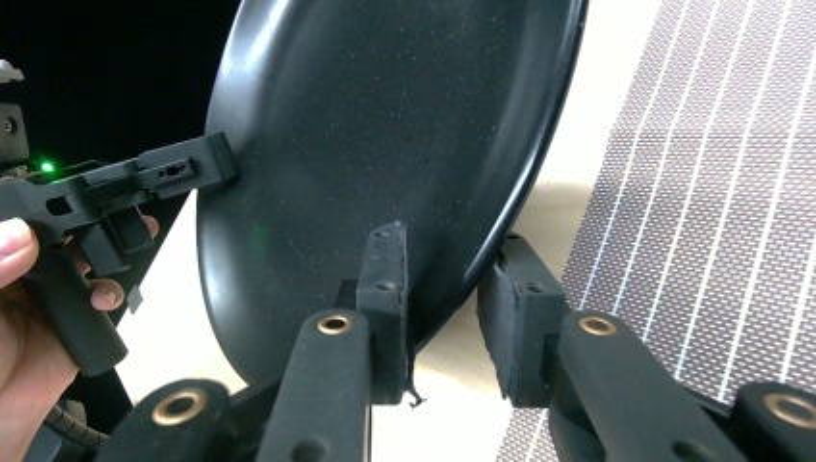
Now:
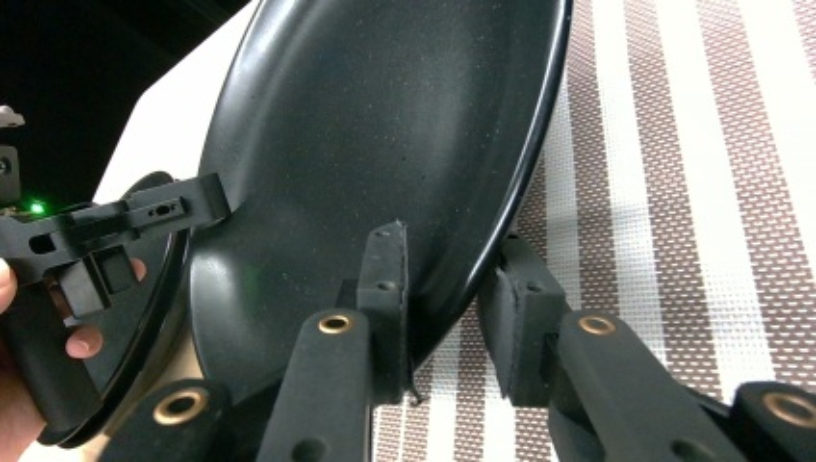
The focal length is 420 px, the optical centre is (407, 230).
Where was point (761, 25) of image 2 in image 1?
out of view
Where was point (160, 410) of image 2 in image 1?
on the gripper
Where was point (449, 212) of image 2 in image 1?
moved
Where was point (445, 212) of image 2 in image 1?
moved
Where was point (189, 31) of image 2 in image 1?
out of view
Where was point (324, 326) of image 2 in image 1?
on the gripper
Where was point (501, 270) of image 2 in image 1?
on the gripper
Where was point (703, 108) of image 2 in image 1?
out of view
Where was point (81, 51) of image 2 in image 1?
out of view
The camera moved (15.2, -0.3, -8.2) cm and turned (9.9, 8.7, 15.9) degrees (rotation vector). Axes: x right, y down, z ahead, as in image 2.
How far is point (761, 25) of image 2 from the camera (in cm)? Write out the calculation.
Match in image 1: out of view, so can't triangulate
Depth by eye ≈ 13.3 cm
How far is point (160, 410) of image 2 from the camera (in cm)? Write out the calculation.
Match in image 1: it moves with the camera, so can't triangulate
Depth by eye ≈ 5.5 cm
